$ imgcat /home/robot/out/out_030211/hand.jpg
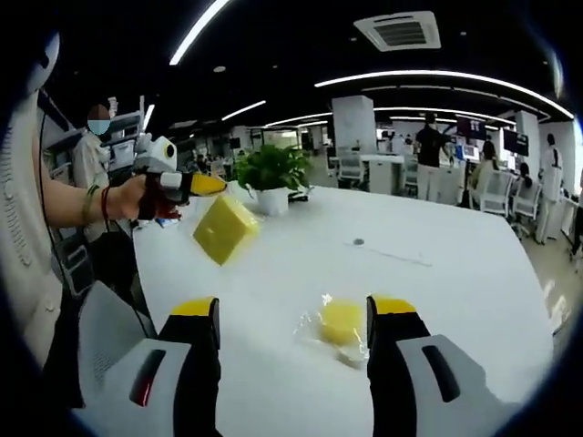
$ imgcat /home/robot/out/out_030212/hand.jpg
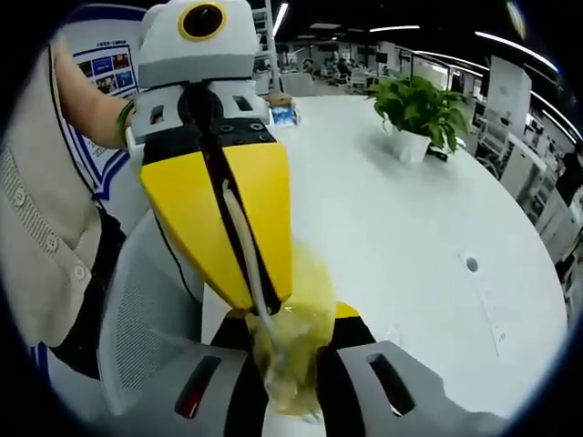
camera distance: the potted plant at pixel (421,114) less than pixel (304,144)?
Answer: Yes.
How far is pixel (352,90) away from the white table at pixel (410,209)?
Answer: 551 cm.
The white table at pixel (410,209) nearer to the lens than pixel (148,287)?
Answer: No.
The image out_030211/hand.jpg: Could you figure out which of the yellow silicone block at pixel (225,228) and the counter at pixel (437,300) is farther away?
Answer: The counter.
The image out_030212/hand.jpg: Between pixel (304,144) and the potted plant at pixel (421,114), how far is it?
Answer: 46 cm.
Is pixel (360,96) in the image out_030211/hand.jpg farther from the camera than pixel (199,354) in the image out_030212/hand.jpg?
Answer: Yes.
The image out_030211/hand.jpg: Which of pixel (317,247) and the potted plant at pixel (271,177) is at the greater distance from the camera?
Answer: The potted plant at pixel (271,177).
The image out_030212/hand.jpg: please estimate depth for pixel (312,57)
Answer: 435 cm.
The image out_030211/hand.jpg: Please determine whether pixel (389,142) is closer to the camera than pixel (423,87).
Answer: No.
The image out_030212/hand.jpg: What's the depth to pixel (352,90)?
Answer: 444 cm.
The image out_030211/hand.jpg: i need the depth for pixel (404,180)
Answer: 276 cm.
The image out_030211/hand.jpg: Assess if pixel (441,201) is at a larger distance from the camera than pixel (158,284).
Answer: Yes.
